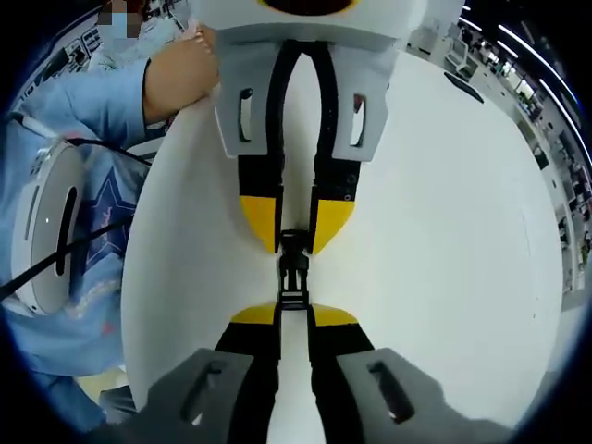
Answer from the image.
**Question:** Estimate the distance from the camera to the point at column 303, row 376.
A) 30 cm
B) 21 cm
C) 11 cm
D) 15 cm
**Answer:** C) 11 cm

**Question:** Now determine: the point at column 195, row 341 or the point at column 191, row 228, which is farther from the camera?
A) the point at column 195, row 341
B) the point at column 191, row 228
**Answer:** B) the point at column 191, row 228

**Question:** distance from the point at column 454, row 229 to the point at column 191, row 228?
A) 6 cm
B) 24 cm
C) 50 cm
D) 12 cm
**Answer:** B) 24 cm

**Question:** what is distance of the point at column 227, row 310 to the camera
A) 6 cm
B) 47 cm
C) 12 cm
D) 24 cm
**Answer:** C) 12 cm

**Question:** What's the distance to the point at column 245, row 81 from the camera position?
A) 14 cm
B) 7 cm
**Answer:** B) 7 cm

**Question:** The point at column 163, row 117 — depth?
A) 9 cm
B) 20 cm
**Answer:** B) 20 cm

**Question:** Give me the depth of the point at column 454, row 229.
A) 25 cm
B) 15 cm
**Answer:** B) 15 cm

